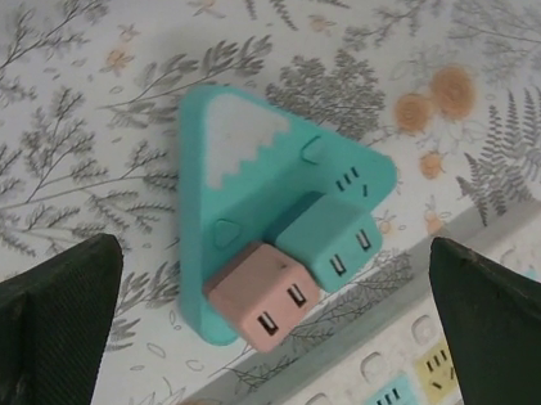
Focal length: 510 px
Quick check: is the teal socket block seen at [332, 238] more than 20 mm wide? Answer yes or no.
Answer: Yes.
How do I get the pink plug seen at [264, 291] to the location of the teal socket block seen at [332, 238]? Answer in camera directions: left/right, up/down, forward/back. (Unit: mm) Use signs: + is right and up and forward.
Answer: (32, 22, 12)
